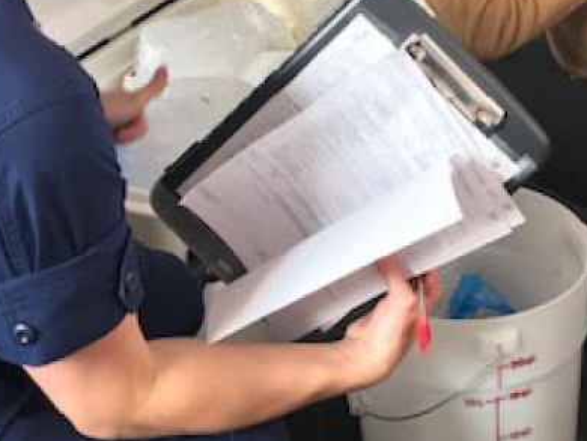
1. Of the two, the white measuring bucket near <489, 396> and the plastic bag inside cooler near <223, 47>, which one is farther back?
the plastic bag inside cooler
2. need width of the handwritten form near <346, 188>
about 21 centimeters
3. Quick one: is the clipboard near <429, 62> under 9 centimeters wide?
no
4. How long would the clipboard near <429, 62> be if I held it up to a ruler?
about 34 centimeters
